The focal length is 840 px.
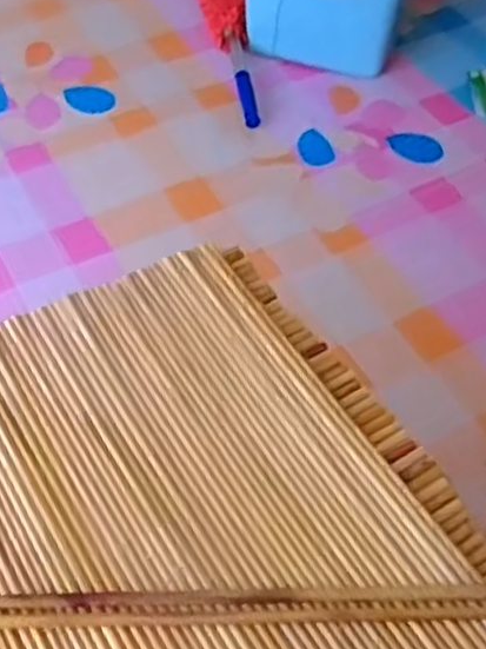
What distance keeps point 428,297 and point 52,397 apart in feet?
2.049

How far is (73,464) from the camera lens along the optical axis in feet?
2.102

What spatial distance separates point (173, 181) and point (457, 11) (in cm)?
67.9

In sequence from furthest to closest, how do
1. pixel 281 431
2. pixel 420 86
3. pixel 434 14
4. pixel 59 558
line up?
pixel 434 14 → pixel 420 86 → pixel 281 431 → pixel 59 558

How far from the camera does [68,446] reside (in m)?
0.649

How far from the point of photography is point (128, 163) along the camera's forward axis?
1.201 meters

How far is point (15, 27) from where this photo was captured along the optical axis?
4.548ft

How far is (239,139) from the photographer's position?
1.250m

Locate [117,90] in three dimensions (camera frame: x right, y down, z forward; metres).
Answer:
(-0.200, -0.372, 1.330)

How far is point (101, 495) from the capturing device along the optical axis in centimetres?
62.7

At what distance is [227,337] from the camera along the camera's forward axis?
719 millimetres

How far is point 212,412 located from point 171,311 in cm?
10.5

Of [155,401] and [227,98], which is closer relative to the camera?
[155,401]

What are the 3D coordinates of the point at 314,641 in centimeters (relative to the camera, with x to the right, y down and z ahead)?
(4.8, 21.4, 57.2)

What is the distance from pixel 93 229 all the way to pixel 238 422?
556 millimetres

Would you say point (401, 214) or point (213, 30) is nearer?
point (401, 214)

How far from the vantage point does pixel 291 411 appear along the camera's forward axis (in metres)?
0.681

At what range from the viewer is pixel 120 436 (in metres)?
0.659

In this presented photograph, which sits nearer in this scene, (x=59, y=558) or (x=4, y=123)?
(x=59, y=558)

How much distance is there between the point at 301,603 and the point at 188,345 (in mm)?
234

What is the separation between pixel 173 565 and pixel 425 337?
600mm

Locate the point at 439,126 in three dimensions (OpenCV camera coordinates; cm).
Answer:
(30.1, -30.3, 130.0)

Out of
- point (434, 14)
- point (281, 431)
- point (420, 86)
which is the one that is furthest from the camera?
point (434, 14)
